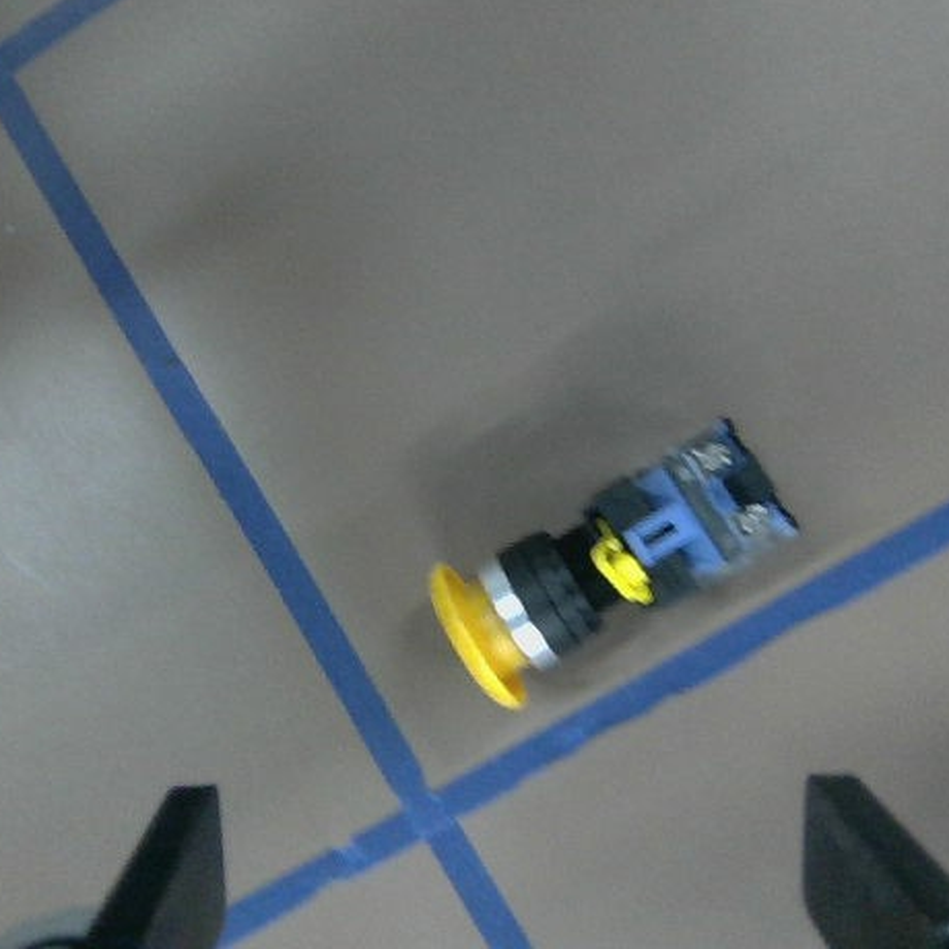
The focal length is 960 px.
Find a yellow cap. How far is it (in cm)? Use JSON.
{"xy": [487, 650], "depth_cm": 25.9}
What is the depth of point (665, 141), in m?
0.267
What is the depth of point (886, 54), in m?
0.263
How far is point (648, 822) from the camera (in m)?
0.269
